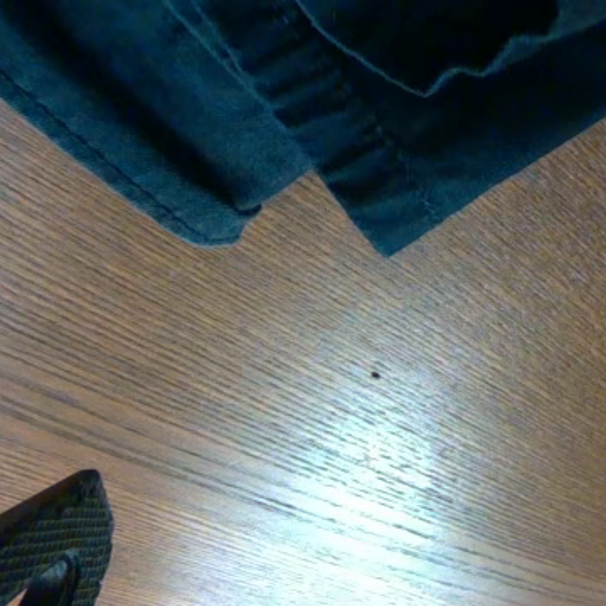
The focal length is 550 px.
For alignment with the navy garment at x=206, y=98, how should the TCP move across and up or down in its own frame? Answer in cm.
Left: 3 cm, then up: 6 cm.
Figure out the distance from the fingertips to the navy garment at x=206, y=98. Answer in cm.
7 cm.
